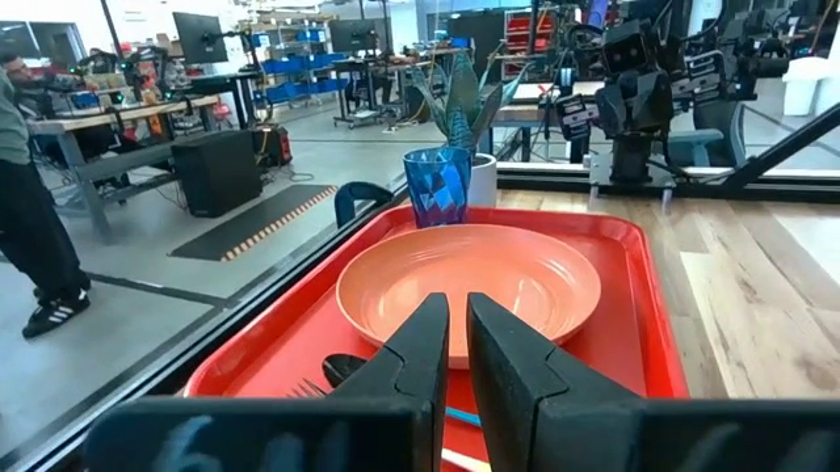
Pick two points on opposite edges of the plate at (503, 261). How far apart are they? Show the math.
Physical span ≈ 23.5 cm
Edges: (346, 318), (593, 268)
Span in pixels = √((593 − 346)² + (318 − 268)²) = 252 px
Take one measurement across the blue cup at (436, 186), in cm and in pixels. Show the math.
Physical span ≈ 7.7 cm
Edges: (408, 190), (468, 183)
Span in pixels = √((468 − 408)² + (190 − 183)²) = 60 px
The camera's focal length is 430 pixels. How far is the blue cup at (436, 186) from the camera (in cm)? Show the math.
Distance = focal length × physical span / span in pixels = 430 × 7.7 / 60 = 55.2 cm
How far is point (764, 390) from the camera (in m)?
0.304
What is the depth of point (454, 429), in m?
0.290
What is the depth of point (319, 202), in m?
3.675
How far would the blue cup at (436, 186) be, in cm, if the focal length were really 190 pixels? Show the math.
Distance = focal length × physical span / span in pixels = 190 × 7.7 / 60 = 24.4 cm
